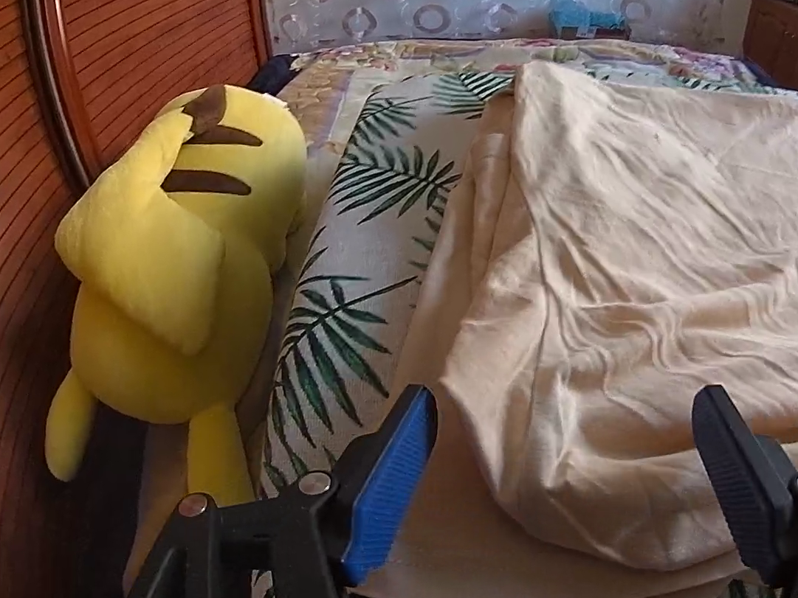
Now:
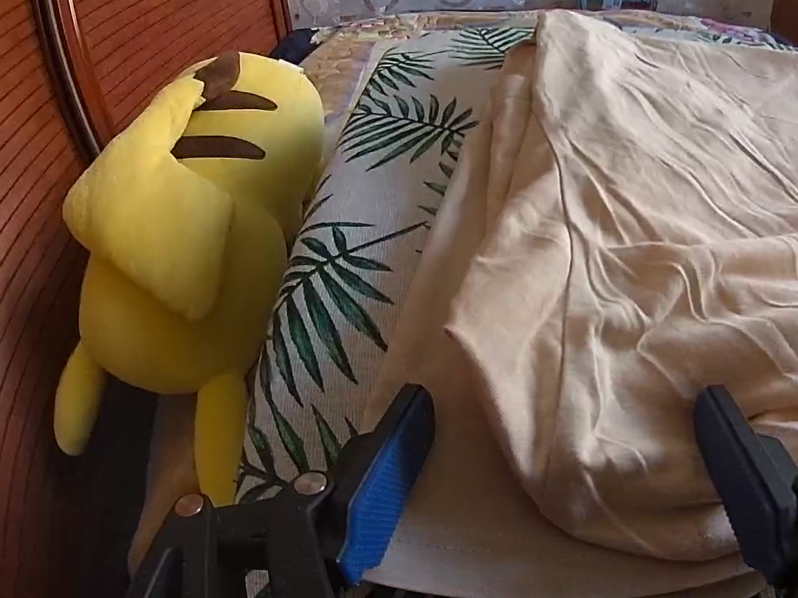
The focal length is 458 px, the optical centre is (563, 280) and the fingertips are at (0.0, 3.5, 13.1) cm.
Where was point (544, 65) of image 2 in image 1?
[522, 124]
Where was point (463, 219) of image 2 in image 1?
[451, 277]
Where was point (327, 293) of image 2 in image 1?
[330, 343]
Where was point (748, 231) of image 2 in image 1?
[707, 283]
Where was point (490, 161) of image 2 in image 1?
[473, 220]
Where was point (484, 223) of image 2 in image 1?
[470, 283]
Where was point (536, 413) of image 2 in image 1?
[507, 450]
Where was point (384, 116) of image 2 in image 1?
[372, 167]
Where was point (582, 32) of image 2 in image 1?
[558, 86]
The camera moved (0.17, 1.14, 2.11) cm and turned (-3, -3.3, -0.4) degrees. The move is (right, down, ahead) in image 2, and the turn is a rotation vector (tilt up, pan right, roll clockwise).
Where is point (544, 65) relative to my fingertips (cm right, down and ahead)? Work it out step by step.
In image 1: (522, 124)
Lens distortion: too large to triangulate
Estimated depth ≈ 21.8 cm
Right of the camera ≈ -1.0 cm
Down from the camera ≈ -11.1 cm
From the fingertips = (right, down, depth) − fingertips = (-1.0, -11.1, 21.8) − (0.0, 3.5, 13.1) = (-1.0, -14.6, 8.7) cm
Would closing now pinch that exact spot? no
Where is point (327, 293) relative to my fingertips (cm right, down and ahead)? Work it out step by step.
In image 1: (330, 343)
Lens distortion: noticeable, but triangulation still works here
Without the rotation = (330, 343) rotated by (3, 3.3, 0.4) degrees = (363, 316)
Parallax in x = 363 − 327 = 36 px
Pixels from centre = 363 − 563 = -200 px
Depth = (focal length × move right − pixels from centre × move ahead) / parallax = (458 × 0.17 − (-200) × 2.11) / 36 = (77.86 − (-422)) / 36 = 499.86 / 36 = 13.9 cm
Right of the camera ≈ -7.9 cm
Down from the camera ≈ 0.4 cm
From the fingertips = (right, down, depth) − fingertips = (-7.9, 0.4, 13.9) − (0.0, 3.5, 13.1) = (-7.9, -3.1, 0.8) cm
Would closing now pinch that exact spot? no
